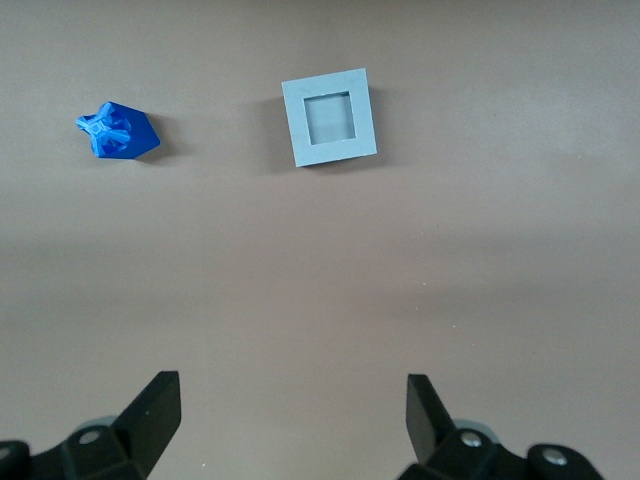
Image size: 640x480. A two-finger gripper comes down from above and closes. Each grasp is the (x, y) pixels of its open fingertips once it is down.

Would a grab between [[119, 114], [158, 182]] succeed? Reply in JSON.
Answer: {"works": false, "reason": "finger_hits_object"}

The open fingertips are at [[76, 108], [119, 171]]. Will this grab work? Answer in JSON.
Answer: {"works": true}

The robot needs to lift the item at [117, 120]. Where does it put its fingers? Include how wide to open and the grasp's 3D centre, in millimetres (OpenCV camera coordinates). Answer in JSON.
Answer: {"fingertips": [[101, 92], [139, 162]], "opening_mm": 83, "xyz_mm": [-226, -125, 425]}

